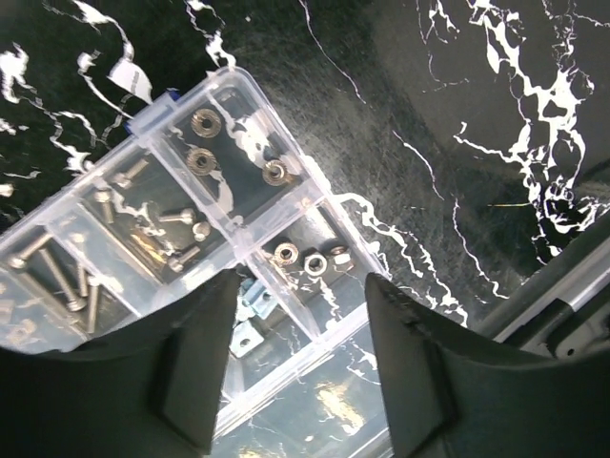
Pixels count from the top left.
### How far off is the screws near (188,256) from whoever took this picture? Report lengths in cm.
19.9 cm

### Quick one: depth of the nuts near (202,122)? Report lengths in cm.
18.3 cm

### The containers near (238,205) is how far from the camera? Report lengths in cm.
20.0 cm

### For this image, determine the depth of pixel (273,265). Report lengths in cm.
21.3 cm

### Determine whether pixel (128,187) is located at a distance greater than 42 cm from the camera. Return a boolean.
false

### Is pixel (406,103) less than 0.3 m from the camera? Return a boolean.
true

